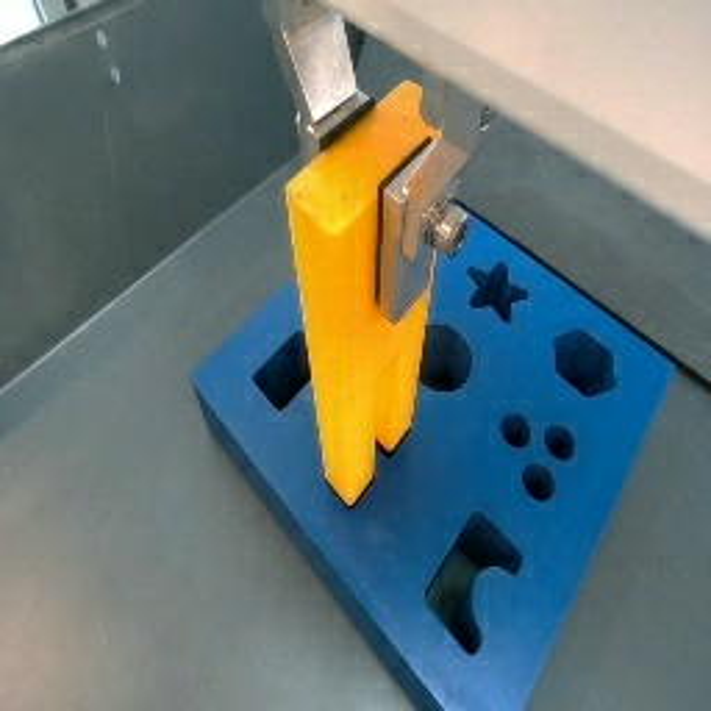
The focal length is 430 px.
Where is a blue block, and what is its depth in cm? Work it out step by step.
Location: (462, 565)
Opposite edges: (312, 566), (627, 329)
Apparent size = √((627 - 312)² + (566 - 329)²) = 394 px
Actual size ≈ 24.5 cm
Depth = focal length · actual size / apparent size = 430 · 24.5 / 394 = 26.7 cm
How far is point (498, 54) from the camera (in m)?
0.07
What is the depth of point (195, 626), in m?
0.26
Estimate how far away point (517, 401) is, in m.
0.27
